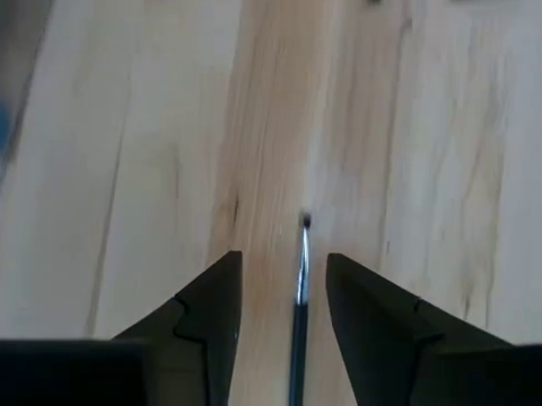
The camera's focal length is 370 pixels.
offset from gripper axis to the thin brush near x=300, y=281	1cm to the right, then 3cm down
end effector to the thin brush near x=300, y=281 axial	4cm
